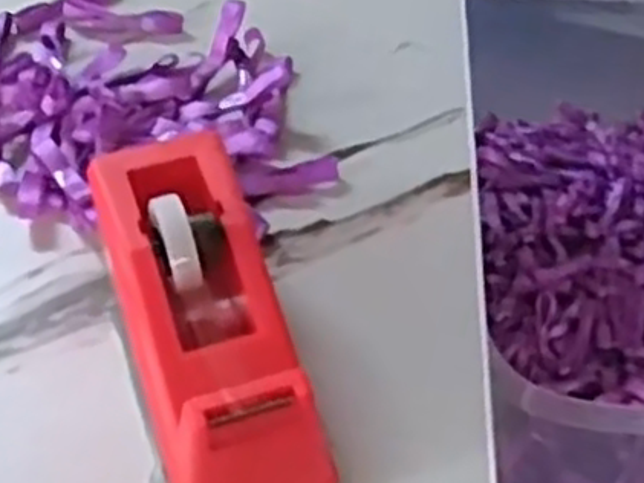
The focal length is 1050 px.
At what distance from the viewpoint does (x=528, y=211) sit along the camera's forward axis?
91.0 cm

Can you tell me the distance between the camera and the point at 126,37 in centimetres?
60.5

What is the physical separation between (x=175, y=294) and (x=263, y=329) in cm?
3.6

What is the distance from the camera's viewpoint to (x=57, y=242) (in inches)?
19.55

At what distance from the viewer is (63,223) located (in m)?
0.50

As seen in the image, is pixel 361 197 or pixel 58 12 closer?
pixel 361 197

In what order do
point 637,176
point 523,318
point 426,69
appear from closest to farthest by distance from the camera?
point 426,69, point 523,318, point 637,176

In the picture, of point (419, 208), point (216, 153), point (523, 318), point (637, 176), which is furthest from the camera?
point (637, 176)

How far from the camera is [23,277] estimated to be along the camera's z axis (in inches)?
19.00

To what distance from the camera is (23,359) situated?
1.490 ft

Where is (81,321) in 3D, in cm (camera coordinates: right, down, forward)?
(-10.7, 3.6, 46.5)

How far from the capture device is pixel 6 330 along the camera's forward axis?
463 millimetres

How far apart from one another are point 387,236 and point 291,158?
0.07m

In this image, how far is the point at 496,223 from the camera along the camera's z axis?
2.990ft

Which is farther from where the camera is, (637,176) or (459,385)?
(637,176)

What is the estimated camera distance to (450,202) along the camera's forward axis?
51.9cm

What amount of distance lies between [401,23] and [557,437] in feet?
1.06

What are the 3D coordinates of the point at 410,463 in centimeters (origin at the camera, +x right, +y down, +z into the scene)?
(3.5, 8.8, 42.1)

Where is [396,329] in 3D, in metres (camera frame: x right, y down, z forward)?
(0.033, 0.039, 0.465)

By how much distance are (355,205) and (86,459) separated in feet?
0.60

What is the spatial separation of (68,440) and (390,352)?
14.0 centimetres

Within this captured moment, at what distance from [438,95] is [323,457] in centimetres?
25.2

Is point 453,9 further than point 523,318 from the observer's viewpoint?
No
